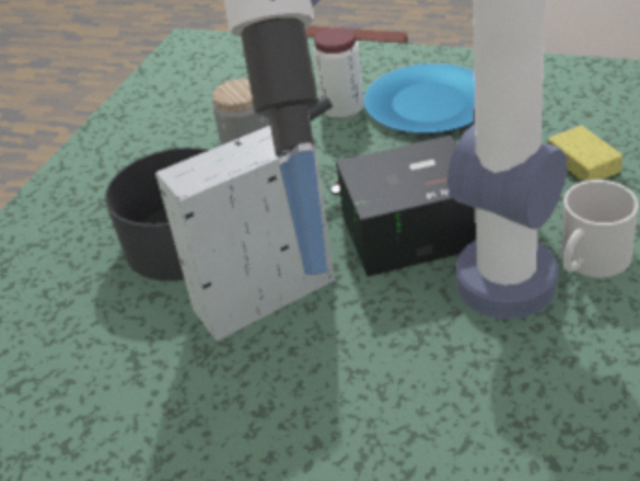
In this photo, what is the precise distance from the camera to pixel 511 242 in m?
1.022

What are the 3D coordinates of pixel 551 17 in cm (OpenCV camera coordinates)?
(73.3, -70.4, 277.4)

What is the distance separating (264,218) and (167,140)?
1.545 ft

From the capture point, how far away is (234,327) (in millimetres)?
1106

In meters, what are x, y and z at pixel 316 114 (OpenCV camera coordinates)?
(-0.005, -0.176, 1.259)

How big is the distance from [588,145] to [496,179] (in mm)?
356

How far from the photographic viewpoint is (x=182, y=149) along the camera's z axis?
125.9 cm

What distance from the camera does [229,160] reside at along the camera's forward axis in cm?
101.3

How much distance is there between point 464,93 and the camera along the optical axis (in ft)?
4.778

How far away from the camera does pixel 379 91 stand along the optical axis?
4.841ft

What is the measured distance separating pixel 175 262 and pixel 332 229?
0.215 metres

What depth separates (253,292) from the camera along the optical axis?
1092 mm

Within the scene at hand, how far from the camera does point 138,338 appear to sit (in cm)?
112.2

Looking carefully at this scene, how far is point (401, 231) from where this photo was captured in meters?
1.119

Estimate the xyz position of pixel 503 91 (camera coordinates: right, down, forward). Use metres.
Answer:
(0.185, -0.150, 0.896)
